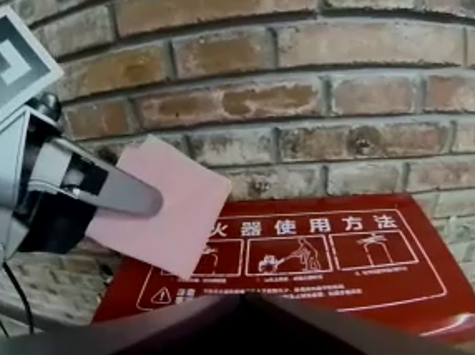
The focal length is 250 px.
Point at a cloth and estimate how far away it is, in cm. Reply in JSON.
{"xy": [171, 204], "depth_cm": 22.1}
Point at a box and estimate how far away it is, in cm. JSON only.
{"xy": [371, 257], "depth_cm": 22.8}
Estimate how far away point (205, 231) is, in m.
0.23
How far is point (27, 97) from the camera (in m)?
0.11
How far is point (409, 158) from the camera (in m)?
0.31
